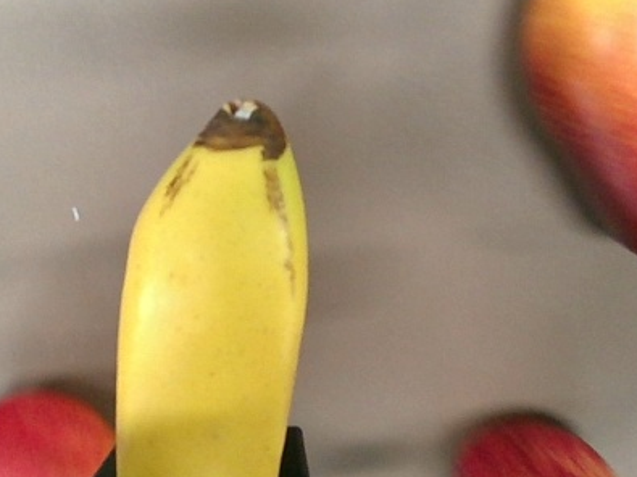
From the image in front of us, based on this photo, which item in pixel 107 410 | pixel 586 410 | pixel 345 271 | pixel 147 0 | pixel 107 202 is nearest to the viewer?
pixel 147 0

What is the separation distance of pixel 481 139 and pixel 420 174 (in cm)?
2.5

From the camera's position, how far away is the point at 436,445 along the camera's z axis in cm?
30.6

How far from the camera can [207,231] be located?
0.10m

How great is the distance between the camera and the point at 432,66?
22.3 cm

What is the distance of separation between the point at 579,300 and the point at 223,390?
0.680 feet

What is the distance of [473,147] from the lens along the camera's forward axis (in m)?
0.24

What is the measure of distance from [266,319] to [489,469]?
0.20 meters

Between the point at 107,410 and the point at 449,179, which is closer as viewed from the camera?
the point at 449,179

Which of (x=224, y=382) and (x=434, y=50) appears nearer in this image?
(x=224, y=382)

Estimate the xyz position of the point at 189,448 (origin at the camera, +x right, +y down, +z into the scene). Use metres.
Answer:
(-0.023, 0.038, 0.112)

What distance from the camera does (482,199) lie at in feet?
0.81

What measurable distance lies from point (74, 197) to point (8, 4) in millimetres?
73

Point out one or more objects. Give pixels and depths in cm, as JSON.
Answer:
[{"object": "banana", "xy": [210, 348], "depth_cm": 10.7}]

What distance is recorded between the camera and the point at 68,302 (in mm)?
253

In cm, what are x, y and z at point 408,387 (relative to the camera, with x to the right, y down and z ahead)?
(4.0, 6.7, 28.8)

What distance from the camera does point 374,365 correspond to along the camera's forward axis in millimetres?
281

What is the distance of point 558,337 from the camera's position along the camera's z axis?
282mm
